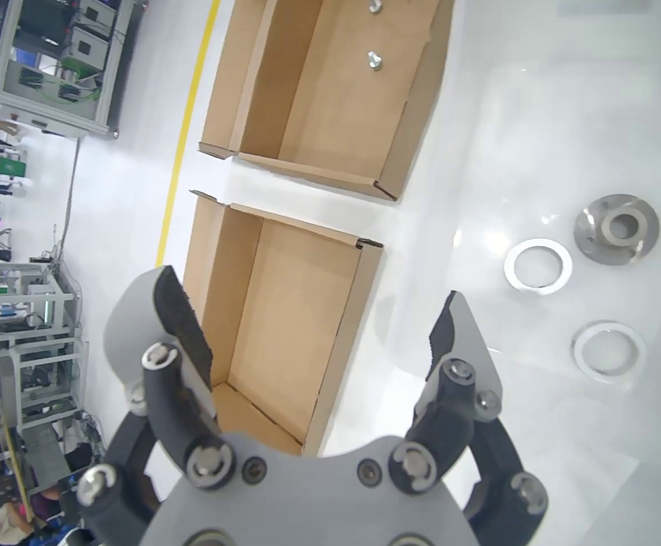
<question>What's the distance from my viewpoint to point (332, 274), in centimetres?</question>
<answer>35.2 centimetres</answer>
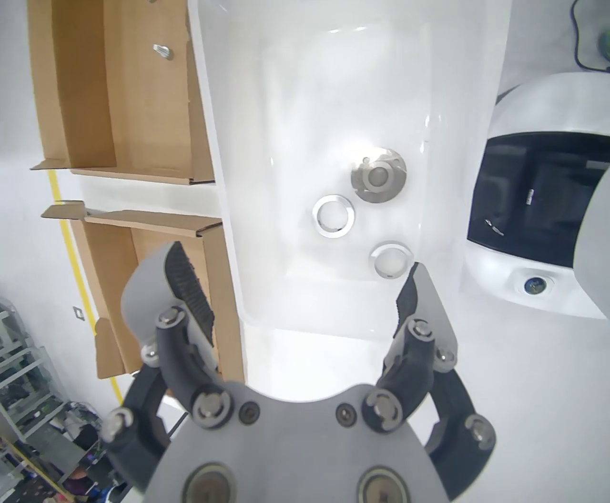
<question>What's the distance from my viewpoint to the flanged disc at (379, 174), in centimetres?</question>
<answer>24.2 centimetres</answer>
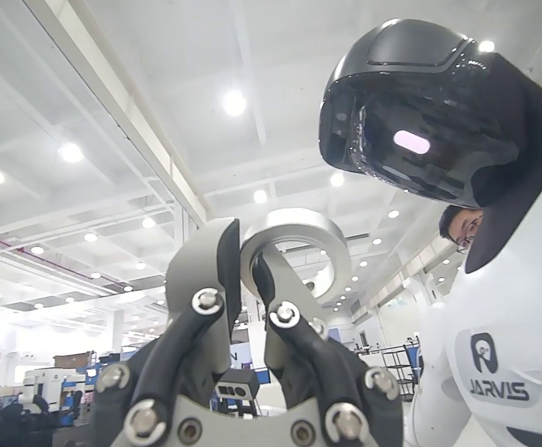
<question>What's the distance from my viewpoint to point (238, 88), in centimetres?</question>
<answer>469.0 centimetres</answer>
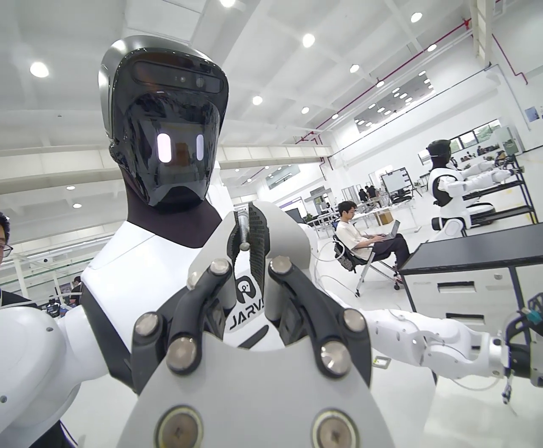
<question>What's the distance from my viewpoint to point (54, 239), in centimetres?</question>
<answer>524.3 centimetres</answer>
